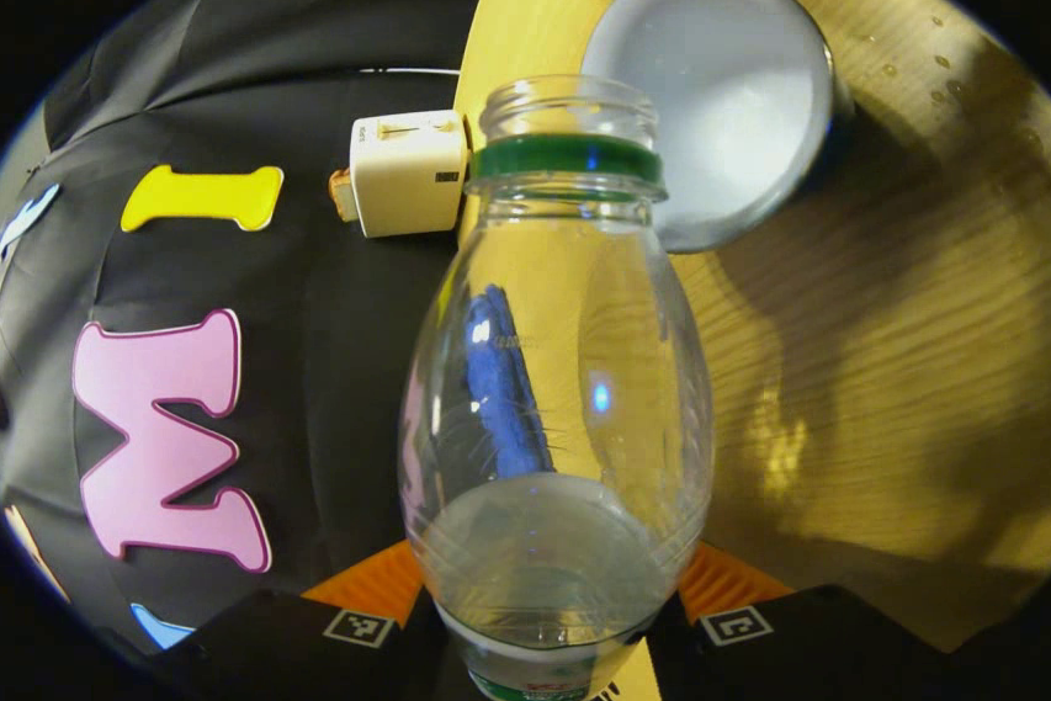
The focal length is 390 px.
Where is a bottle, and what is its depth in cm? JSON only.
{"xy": [555, 418], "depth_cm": 6.6}
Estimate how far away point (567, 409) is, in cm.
6.6
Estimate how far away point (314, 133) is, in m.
0.47
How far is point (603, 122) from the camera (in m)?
0.06
